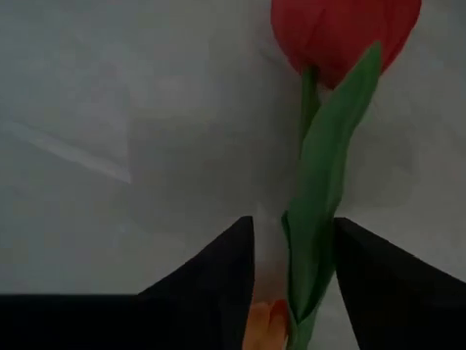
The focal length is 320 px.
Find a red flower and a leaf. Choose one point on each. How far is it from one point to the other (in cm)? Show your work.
Red flower: at (327, 27), depth ≈ 8.2 cm
Leaf: at (307, 218), depth ≈ 9.6 cm
Gap in the image plane ≈ 5.1 cm
Depth gap = 9.6 − 8.2 = 1.4 cm
Straight-line distance = √(gap in the image plane² + depth gap²) = √(5.1² + 1.4²) = 5.3 cm
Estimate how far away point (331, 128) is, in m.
0.09
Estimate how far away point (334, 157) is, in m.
0.09
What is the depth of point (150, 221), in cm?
12.2
